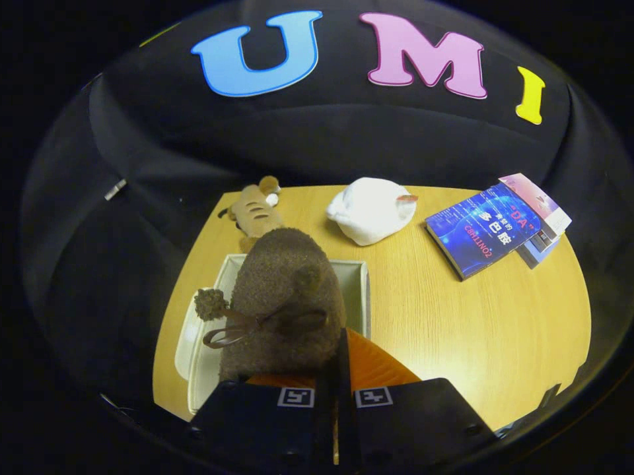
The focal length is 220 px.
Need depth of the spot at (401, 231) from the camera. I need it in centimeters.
around 46.5 centimeters
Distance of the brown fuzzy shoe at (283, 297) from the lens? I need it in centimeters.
around 12.4 centimeters
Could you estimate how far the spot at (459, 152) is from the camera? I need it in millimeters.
around 499 millimeters
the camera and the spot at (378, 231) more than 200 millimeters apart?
yes
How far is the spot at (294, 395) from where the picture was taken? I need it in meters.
around 0.060 meters
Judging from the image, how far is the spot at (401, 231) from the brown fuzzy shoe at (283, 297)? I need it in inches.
around 15.9 inches
